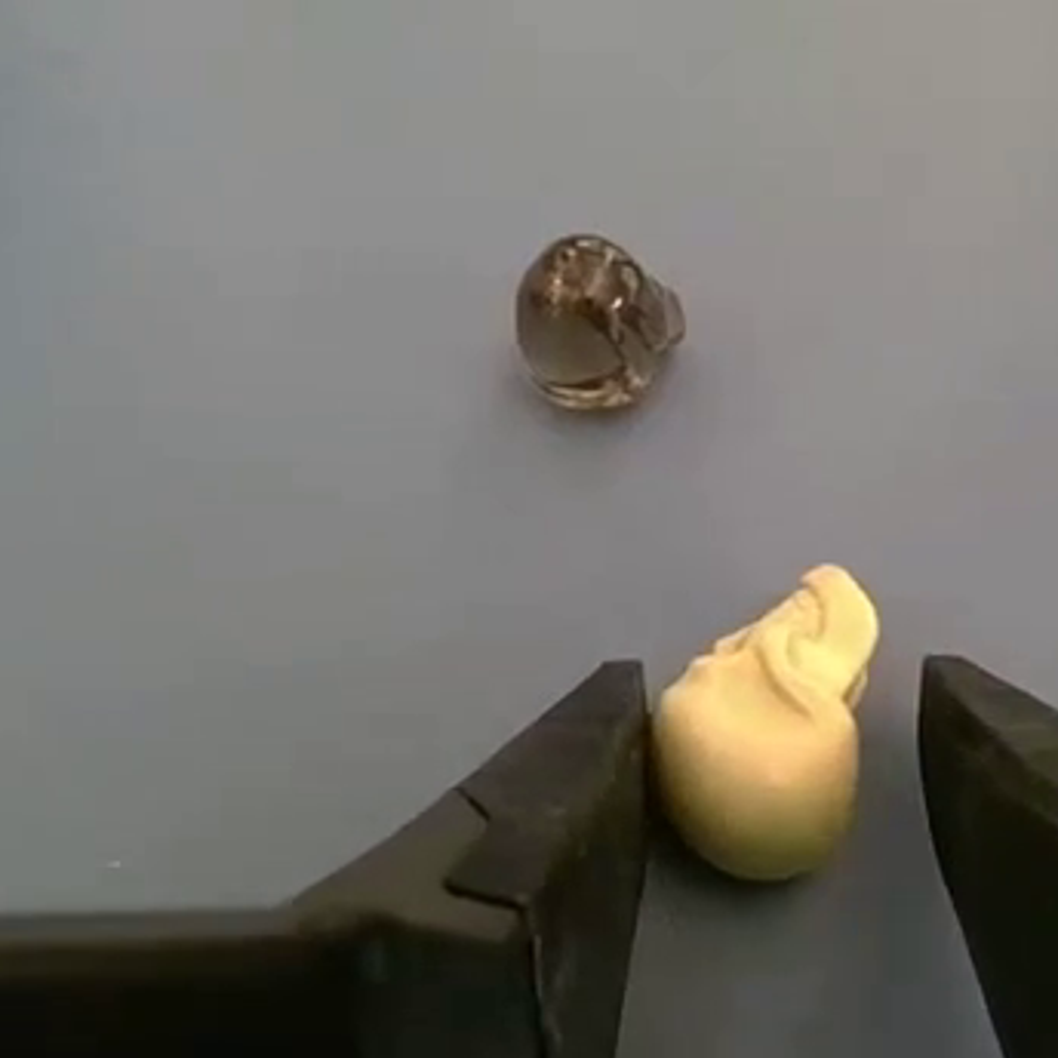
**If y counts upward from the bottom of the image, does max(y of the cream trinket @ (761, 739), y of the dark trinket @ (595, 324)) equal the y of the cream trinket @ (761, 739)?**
no

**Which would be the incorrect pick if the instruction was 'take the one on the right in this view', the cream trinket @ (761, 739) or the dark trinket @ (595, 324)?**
the dark trinket

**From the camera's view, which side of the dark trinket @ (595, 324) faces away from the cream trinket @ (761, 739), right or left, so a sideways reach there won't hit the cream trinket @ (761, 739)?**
left

